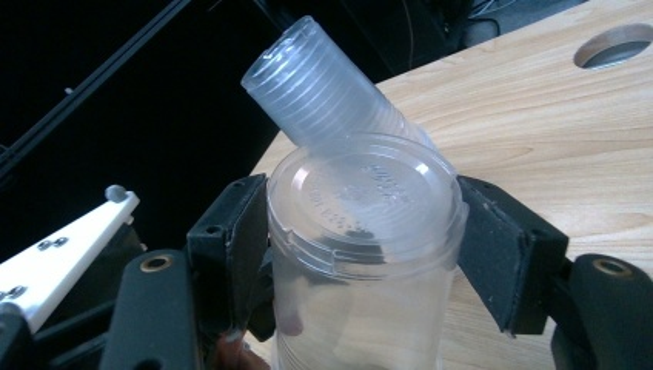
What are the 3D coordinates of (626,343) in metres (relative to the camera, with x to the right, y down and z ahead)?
(0.046, 0.024, 0.051)

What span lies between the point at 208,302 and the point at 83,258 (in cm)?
7.0

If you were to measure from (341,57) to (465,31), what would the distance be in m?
1.88

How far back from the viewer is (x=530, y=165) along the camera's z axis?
0.25 meters

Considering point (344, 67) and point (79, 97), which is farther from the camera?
point (79, 97)

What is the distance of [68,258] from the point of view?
118 millimetres

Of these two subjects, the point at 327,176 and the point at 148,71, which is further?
the point at 148,71

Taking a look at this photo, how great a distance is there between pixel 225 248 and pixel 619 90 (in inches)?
11.68

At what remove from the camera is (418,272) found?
0.09 m

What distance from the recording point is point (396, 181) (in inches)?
4.39

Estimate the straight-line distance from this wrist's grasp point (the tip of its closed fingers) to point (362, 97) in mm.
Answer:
78

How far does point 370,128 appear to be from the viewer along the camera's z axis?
172 millimetres

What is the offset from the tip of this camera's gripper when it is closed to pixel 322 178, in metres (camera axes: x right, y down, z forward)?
(-0.010, -0.009, 0.007)

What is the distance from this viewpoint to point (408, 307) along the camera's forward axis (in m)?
0.10

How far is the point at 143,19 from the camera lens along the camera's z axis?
1046 mm

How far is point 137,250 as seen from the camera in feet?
0.49

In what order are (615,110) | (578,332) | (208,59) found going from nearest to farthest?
(578,332), (615,110), (208,59)

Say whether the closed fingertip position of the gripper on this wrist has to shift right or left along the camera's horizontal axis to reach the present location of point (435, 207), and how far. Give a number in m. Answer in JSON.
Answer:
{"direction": "right", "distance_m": 0.023}

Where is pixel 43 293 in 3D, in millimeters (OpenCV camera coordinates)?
(-91, 35, 107)

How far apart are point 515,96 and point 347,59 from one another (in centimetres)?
21.0

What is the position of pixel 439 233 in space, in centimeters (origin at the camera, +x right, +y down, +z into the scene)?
(3.2, 1.4, 9.3)

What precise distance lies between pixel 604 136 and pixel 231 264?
262 mm

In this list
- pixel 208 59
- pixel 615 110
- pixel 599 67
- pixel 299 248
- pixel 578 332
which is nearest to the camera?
pixel 578 332

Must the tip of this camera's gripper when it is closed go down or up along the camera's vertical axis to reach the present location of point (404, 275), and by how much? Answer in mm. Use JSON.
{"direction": "down", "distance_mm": 18}

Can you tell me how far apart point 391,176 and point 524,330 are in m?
0.06

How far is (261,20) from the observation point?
1173 millimetres

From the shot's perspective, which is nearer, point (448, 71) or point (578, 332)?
point (578, 332)
